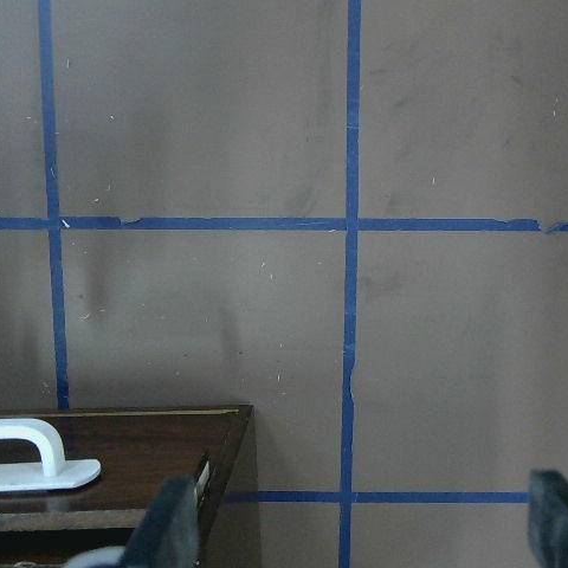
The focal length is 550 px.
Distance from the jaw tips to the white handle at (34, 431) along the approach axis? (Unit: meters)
0.175
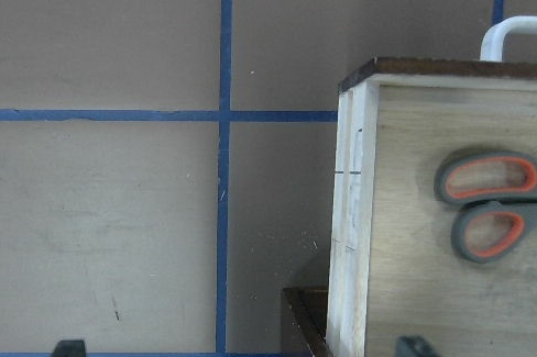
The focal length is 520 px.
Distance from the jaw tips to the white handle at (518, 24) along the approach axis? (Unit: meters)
0.192
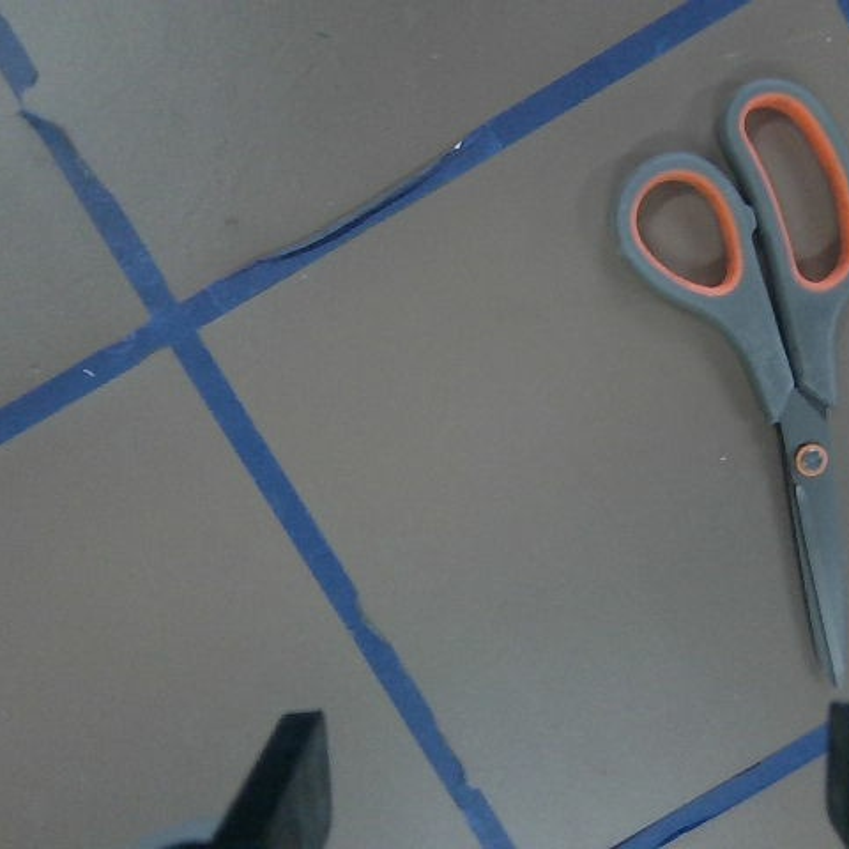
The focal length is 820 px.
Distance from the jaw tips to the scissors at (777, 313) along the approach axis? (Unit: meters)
0.115
